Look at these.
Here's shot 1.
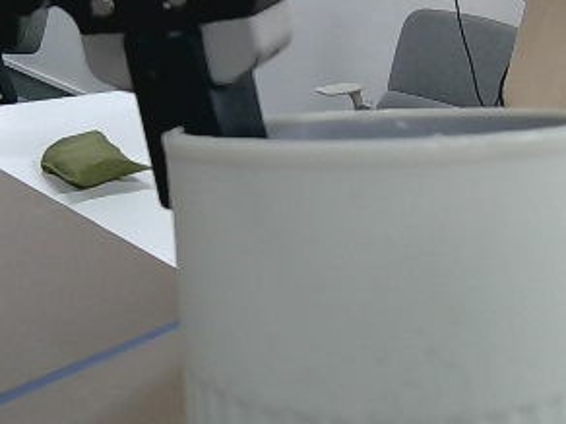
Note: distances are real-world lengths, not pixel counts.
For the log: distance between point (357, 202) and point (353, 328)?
roughly 2.1 cm

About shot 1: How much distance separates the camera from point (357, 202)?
roughly 14.3 cm

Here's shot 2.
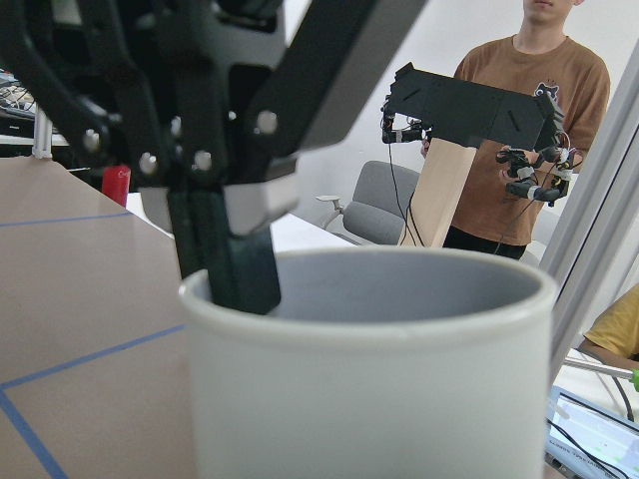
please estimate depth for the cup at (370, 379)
roughly 8.1 cm

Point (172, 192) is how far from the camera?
roughly 11.9 cm

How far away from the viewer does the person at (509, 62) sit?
roughly 155.9 cm

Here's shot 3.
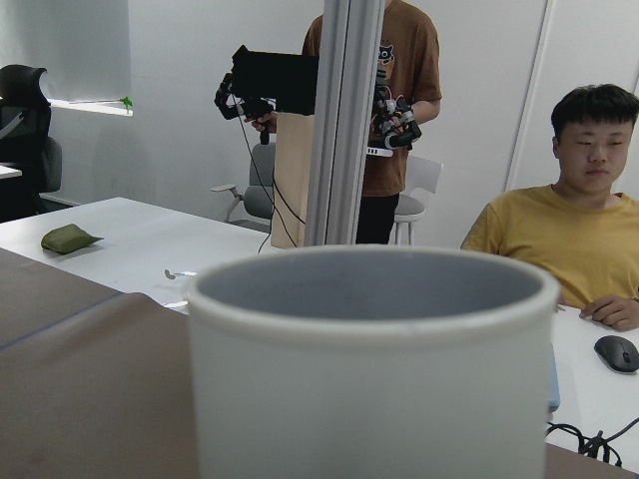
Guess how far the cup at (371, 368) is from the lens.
roughly 10.0 cm

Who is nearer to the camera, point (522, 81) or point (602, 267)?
point (602, 267)

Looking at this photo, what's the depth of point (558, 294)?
roughly 119.2 cm

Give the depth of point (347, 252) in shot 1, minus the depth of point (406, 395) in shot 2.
6.3 cm

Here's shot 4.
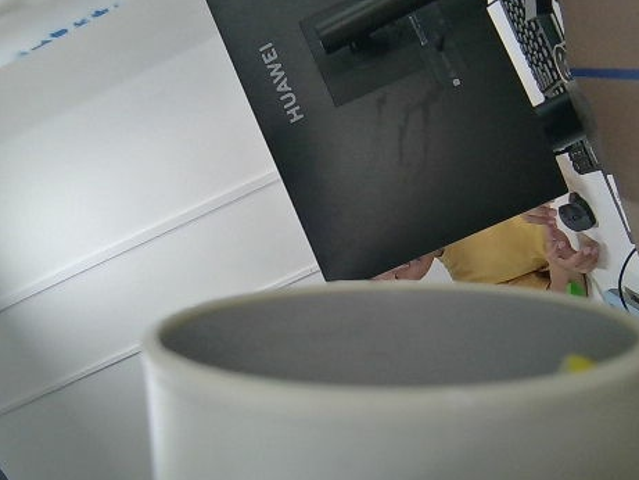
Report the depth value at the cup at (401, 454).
roughly 7.2 cm

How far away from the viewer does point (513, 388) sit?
roughly 7.8 cm

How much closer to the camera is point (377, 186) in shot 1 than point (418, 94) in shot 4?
64.8 cm

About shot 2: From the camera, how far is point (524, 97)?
roughly 106.3 cm

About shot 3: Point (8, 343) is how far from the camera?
roughly 66.2 cm

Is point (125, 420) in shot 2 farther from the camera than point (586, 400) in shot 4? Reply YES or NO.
YES

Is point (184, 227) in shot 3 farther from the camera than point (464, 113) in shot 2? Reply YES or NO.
YES

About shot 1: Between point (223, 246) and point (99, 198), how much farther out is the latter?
roughly 104.7 cm

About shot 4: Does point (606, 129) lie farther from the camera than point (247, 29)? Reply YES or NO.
NO

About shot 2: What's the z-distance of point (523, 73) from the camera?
roughly 152.7 cm

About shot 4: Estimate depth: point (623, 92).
roughly 59.4 cm

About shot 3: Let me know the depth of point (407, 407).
roughly 10.3 cm

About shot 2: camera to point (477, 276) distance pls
roughly 13.5 cm

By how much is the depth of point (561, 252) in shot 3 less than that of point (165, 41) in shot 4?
127.8 cm

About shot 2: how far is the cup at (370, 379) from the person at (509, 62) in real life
roughly 172.2 cm

